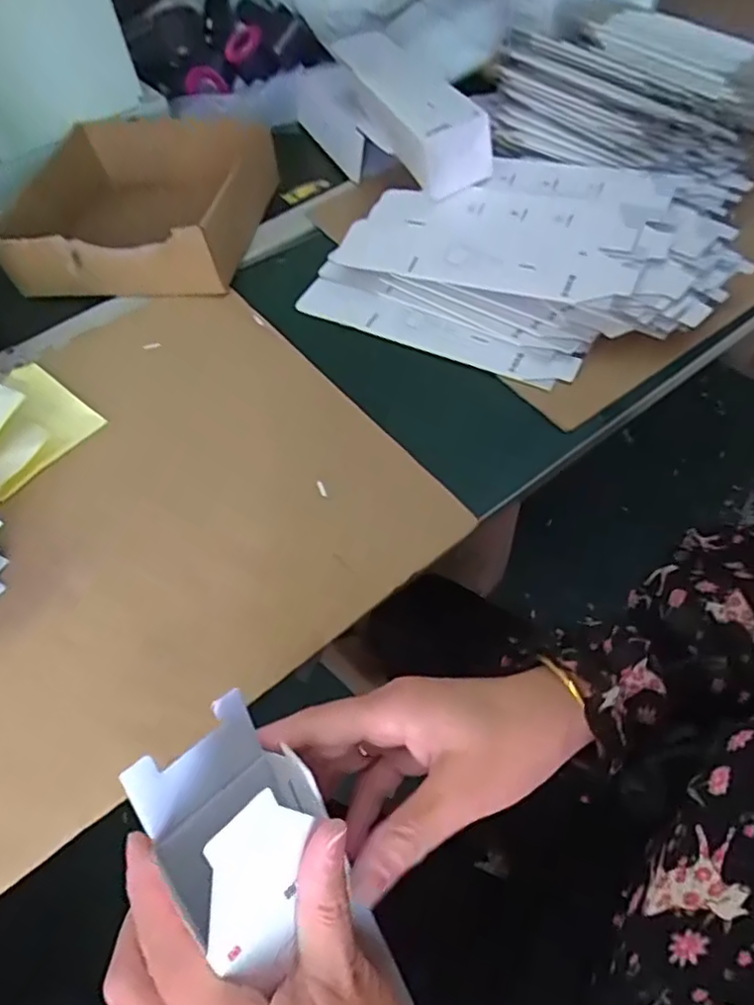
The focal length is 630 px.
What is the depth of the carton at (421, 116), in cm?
65.2
